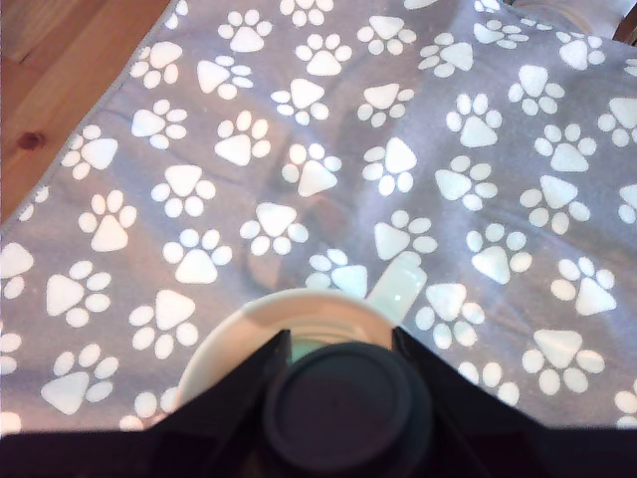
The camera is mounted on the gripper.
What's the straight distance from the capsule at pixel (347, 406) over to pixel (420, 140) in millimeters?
I'd say 196 mm.
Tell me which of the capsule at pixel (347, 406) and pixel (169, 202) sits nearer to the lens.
I'd say the capsule at pixel (347, 406).
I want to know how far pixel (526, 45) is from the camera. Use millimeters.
Roughly 272 mm from the viewpoint.
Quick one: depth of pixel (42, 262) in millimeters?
About 233 mm.
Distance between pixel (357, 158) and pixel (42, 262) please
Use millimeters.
173 mm
